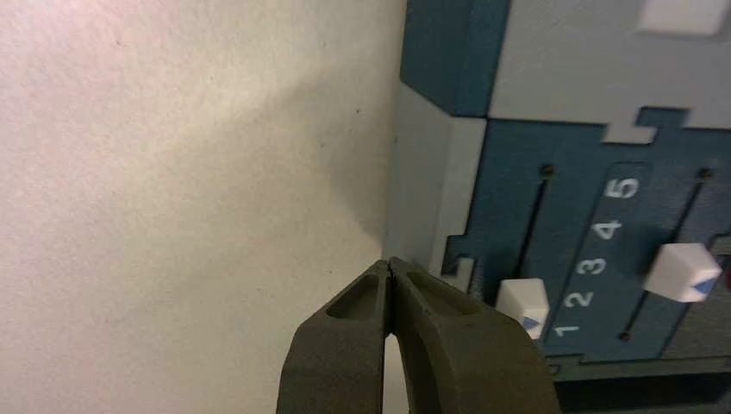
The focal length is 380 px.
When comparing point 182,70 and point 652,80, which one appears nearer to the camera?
point 652,80

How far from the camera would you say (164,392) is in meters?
0.254

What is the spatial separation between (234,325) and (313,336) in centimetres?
18.0

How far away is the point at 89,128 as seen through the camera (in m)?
0.174

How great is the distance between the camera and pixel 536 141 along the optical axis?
0.112m

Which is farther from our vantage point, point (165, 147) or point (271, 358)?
point (271, 358)

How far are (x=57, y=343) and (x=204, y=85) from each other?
0.610 feet

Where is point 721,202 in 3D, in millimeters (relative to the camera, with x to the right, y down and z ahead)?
(123, -2, 127)

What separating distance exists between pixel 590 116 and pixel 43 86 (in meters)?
0.218

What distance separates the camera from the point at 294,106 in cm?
18.2

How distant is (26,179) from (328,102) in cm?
15.2

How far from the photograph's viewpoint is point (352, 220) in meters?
0.214

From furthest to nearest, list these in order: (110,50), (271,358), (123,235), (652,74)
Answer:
1. (271,358)
2. (123,235)
3. (110,50)
4. (652,74)

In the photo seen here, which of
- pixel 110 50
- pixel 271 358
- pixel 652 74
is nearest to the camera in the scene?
pixel 652 74

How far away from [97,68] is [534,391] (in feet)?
0.661

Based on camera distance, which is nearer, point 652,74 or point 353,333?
point 353,333

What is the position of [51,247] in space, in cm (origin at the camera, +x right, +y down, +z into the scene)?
(-16.7, 2.1, 19.7)

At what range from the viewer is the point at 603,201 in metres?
0.124

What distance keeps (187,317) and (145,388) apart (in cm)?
7.1

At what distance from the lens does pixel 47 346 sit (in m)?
0.224

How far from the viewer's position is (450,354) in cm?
7.3

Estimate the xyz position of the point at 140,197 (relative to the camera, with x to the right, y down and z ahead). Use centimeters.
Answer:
(-11.6, -0.5, 19.2)

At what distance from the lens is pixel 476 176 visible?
11.6cm
